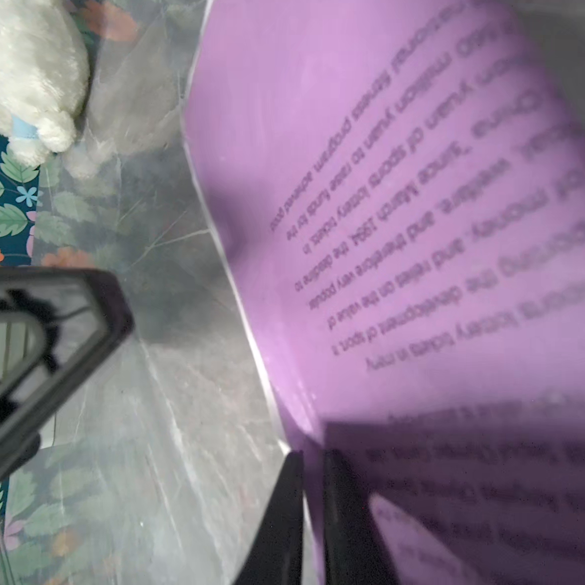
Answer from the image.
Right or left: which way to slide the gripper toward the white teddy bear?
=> left
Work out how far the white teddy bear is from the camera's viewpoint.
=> 29.3 cm
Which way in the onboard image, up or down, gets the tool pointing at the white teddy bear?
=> up
